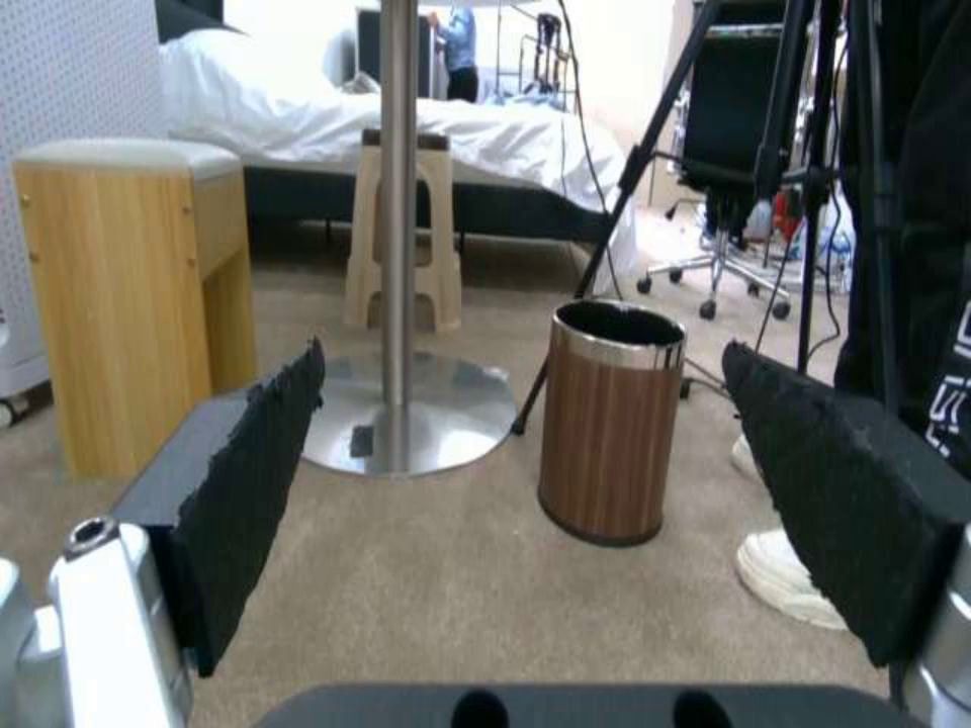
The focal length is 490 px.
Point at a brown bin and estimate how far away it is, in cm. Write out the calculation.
Location: (615, 352)
Edges: (546, 415), (673, 431)
Apparent size = sqrt((673 - 546)^2 + (431 - 415)^2) = 128 px
True size ≈ 19.4 cm
Distance = focal length * true size / apparent size = 490 * 19.4 / 128 = 74.3 cm
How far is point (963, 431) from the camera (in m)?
0.587
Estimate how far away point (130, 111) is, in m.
1.170
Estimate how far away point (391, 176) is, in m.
0.976
